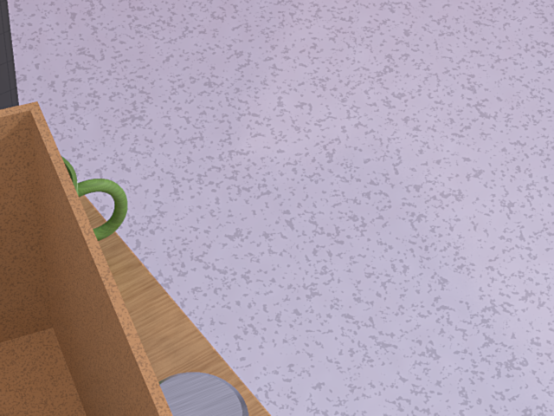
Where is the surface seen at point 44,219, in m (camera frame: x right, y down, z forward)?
(-0.151, 0.008, 0.854)

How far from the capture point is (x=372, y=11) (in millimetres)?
2671

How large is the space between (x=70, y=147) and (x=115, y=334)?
1.68m

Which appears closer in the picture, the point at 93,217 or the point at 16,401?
the point at 16,401

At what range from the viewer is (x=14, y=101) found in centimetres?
111.5

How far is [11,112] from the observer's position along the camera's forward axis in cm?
79.1

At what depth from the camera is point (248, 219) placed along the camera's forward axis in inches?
89.48

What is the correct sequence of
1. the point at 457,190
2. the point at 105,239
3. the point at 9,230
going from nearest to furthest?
the point at 9,230 → the point at 105,239 → the point at 457,190

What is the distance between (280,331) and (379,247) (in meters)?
0.25

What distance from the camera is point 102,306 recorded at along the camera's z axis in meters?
0.73

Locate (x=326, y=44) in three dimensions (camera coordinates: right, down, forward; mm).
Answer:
(98, -321, 2594)

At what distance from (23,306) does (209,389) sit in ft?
0.65

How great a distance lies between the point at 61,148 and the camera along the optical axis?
2.36 m

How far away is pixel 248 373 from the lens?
205.9cm

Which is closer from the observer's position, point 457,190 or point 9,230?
point 9,230

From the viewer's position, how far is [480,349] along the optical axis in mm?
2118

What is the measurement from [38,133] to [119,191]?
0.583 ft

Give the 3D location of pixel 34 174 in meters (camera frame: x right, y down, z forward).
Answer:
(-0.154, -0.021, 0.834)

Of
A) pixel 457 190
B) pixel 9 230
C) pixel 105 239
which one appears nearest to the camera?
pixel 9 230

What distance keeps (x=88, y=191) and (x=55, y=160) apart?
18.1 cm

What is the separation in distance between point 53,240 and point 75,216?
108mm

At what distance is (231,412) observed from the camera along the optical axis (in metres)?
0.78

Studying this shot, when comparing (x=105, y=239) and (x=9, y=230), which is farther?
(x=105, y=239)
